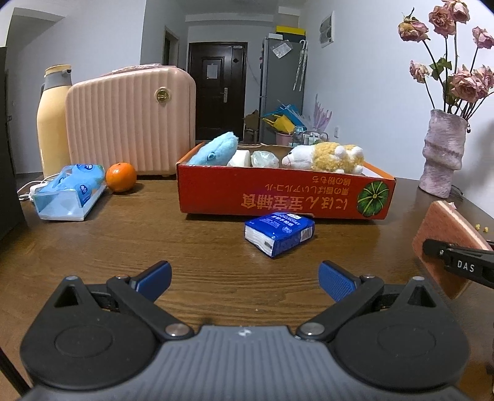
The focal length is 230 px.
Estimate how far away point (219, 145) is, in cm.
30.8
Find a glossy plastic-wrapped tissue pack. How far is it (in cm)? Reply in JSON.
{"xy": [279, 230], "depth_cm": 26.1}
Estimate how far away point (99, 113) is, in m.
0.386
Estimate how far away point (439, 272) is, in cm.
18.4
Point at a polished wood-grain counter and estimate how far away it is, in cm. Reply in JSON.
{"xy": [154, 244], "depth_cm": 26.8}
